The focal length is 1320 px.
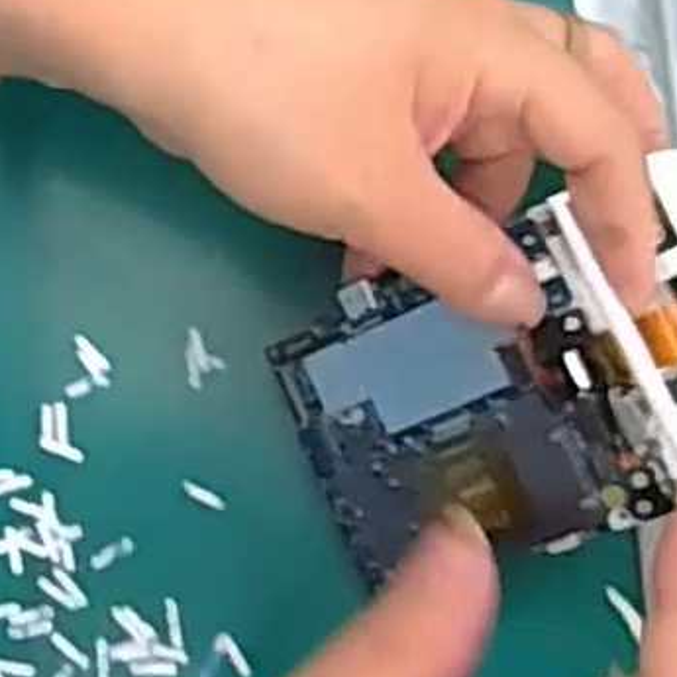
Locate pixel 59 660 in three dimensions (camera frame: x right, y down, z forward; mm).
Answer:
(-72, 82, 347)

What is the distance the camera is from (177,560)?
0.351 m

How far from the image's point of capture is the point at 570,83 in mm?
277

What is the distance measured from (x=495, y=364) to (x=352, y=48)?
8.7cm

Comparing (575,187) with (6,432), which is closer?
(575,187)

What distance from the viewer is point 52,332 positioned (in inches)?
14.10

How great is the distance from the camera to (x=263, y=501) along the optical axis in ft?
1.157

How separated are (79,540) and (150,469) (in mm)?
26

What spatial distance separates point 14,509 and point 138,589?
0.039 m

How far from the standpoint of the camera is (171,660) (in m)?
0.348

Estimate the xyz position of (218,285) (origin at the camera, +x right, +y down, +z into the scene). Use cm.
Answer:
(-3.3, -1.5, 36.5)

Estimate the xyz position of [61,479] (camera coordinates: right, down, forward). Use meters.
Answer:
(-0.073, 0.037, 0.352)

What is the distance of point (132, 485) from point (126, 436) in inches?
0.51

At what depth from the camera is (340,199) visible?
27.6cm

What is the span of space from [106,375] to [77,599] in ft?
0.191

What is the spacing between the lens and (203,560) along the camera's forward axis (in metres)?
0.352

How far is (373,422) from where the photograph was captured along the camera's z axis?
33.3cm

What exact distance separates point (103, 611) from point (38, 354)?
0.069 meters

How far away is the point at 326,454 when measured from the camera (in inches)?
13.38

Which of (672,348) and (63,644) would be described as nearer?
(672,348)
